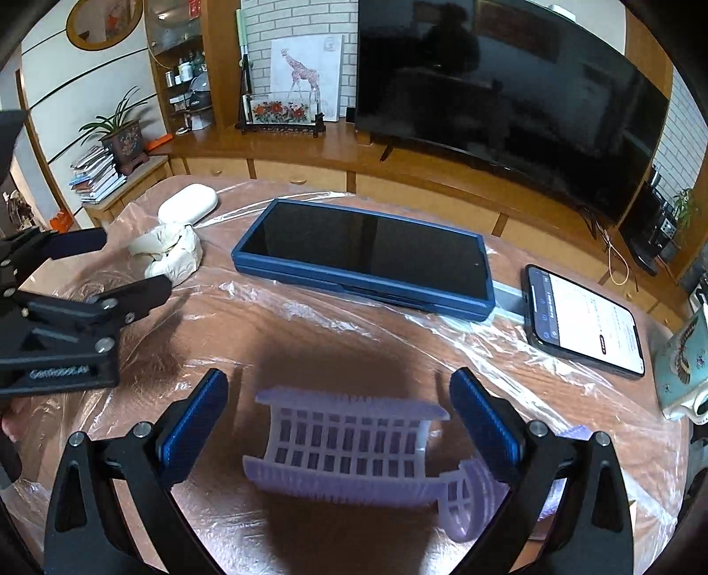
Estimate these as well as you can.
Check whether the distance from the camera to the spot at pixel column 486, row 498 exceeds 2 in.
Yes.

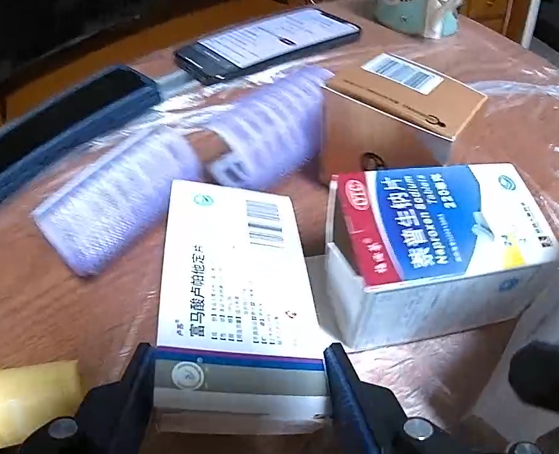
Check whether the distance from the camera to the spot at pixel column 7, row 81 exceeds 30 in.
Yes.

